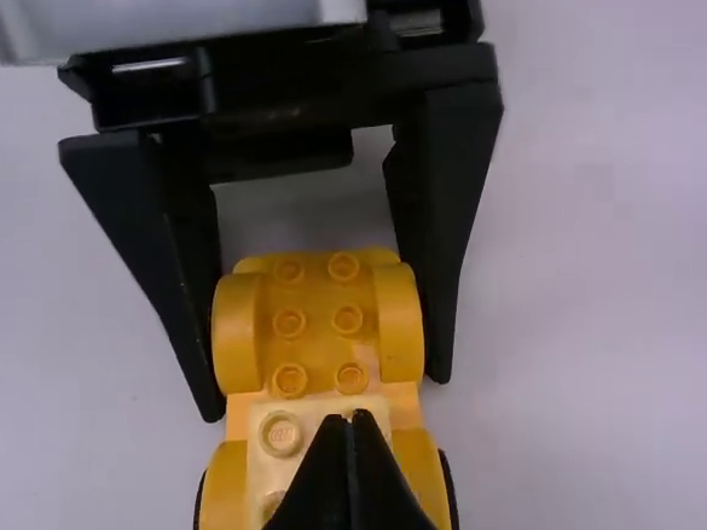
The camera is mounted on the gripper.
The distance between the lens and the pale yellow block near <279, 454> is 4.1 inches.
The range from the camera to point <255, 221> is 6.7 inches.
The camera is separated from point <528, 216> by 6.6 inches.
